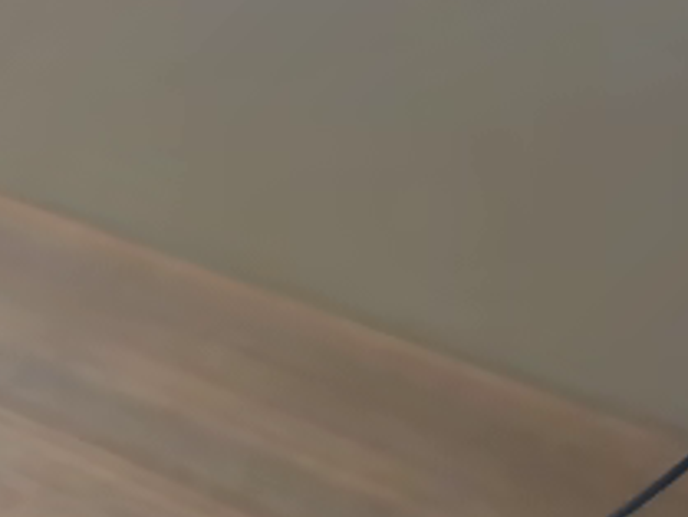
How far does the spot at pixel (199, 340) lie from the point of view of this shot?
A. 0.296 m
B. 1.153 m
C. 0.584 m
C

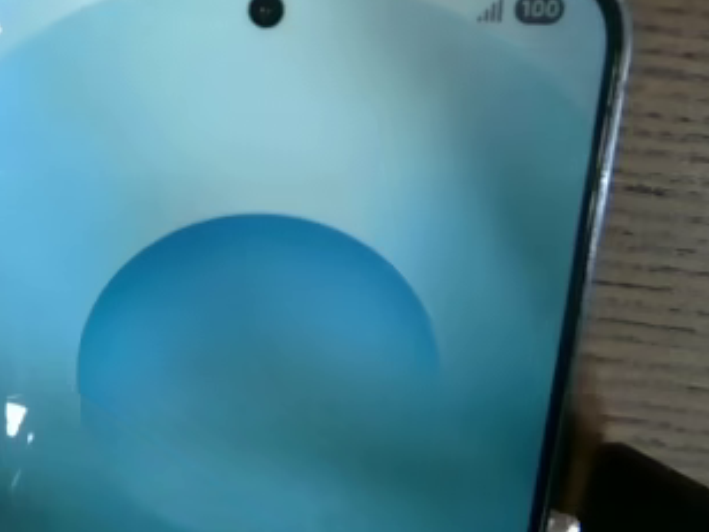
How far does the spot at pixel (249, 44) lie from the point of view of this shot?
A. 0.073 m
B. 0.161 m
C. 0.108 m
A

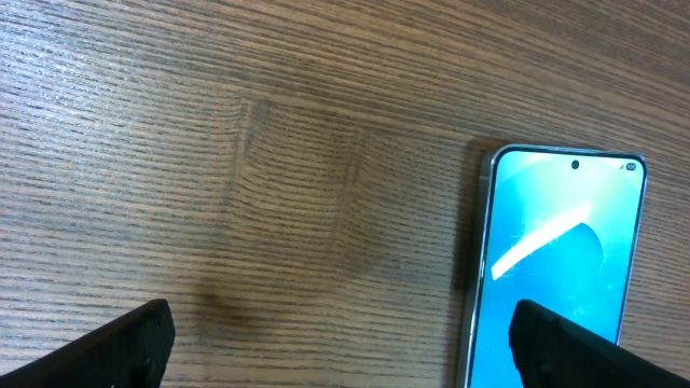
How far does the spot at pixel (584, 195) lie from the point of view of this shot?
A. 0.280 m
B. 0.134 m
B

